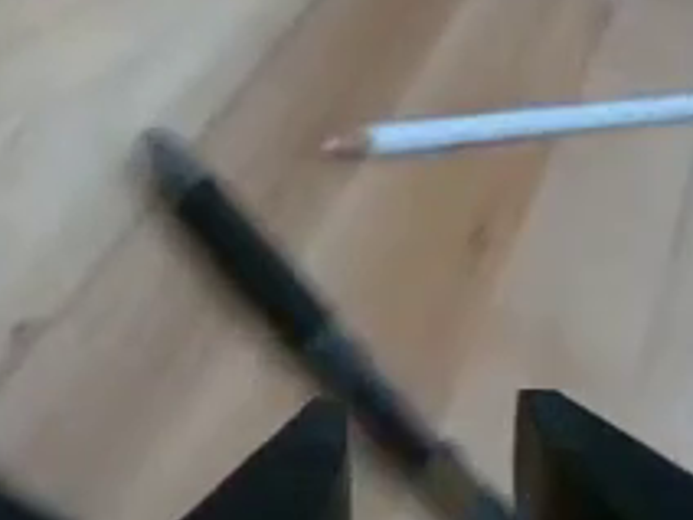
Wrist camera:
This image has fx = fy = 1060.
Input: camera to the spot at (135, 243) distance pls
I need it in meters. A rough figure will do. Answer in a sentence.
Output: The camera sees the spot at (135, 243) at a depth of 0.21 m.
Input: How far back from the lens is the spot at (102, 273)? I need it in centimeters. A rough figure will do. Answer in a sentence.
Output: The spot at (102, 273) sits 20 cm from the camera.
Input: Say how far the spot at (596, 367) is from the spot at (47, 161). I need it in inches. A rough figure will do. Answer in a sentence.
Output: The distance of the spot at (596, 367) from the spot at (47, 161) is about 5 in.
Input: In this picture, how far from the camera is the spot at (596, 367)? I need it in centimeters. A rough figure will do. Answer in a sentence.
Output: The distance between the lens and the spot at (596, 367) is 26 cm.
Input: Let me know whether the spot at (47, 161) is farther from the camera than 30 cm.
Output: no
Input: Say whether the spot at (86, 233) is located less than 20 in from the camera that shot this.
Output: yes
